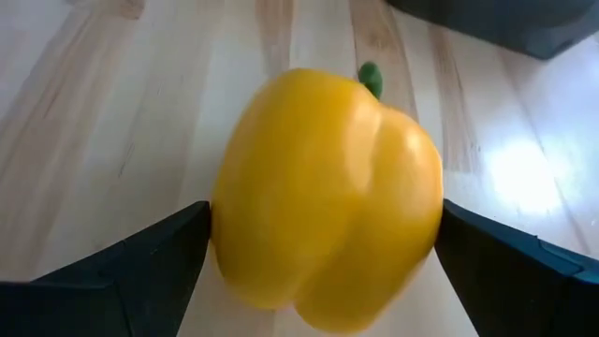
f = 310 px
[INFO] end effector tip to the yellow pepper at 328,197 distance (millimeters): 35
